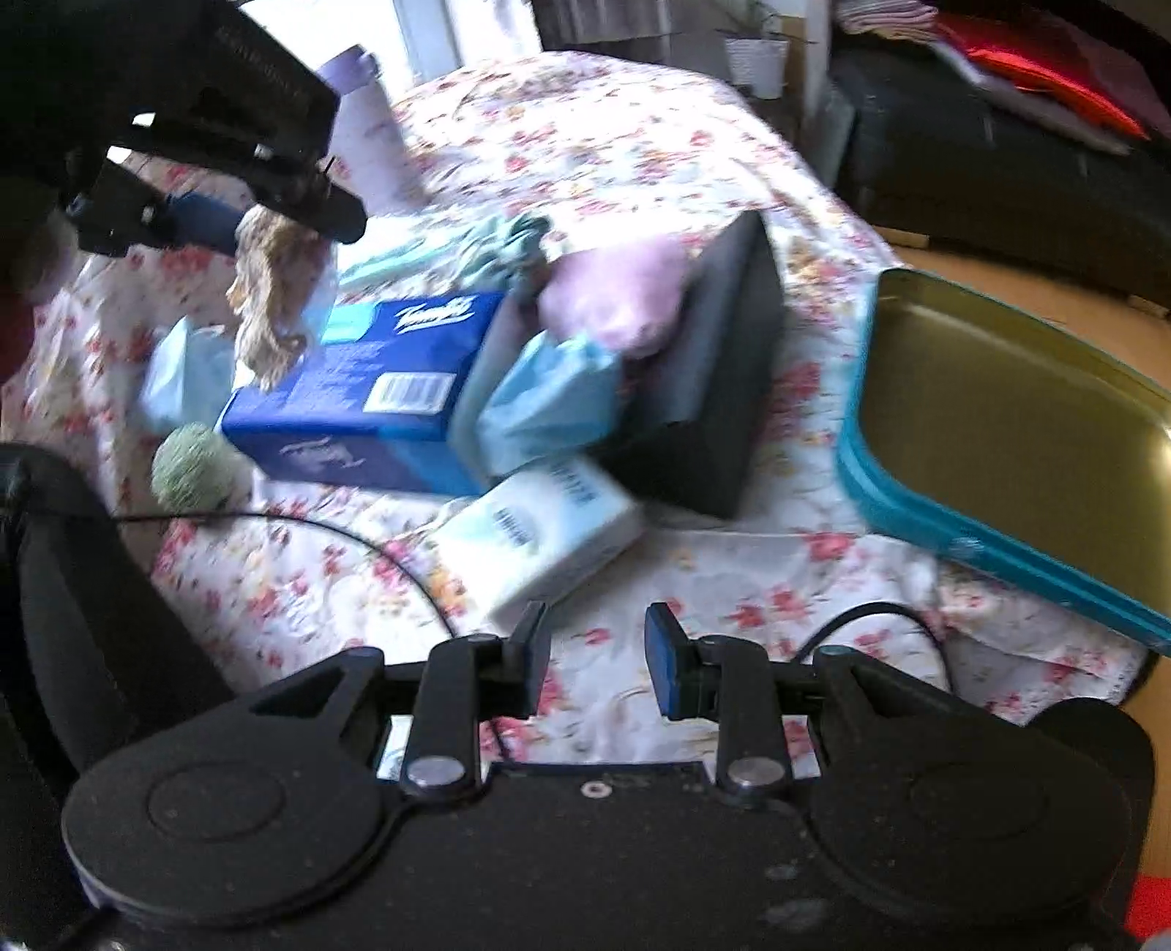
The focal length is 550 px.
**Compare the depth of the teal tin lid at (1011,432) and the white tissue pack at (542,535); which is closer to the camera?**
white tissue pack

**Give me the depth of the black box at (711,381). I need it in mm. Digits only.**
202

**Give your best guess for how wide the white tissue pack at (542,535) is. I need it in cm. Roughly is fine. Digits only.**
7

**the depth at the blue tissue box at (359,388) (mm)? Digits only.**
231

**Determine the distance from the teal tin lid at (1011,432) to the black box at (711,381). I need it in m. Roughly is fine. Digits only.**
0.21

